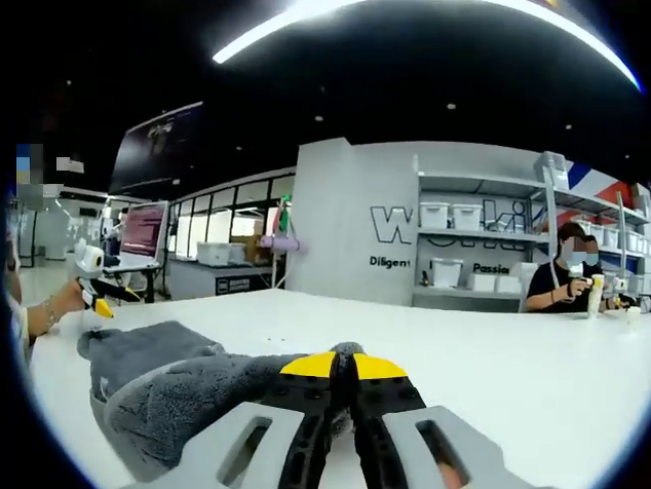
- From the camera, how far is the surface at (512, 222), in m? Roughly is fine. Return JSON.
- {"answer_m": 1.94}
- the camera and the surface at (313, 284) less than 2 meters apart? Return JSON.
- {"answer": false}
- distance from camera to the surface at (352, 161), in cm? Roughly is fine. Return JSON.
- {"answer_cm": 292}
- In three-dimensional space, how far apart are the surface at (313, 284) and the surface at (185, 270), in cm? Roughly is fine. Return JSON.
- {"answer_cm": 174}
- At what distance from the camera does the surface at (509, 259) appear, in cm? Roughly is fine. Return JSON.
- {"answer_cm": 192}
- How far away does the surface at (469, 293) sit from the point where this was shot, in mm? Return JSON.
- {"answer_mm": 1644}
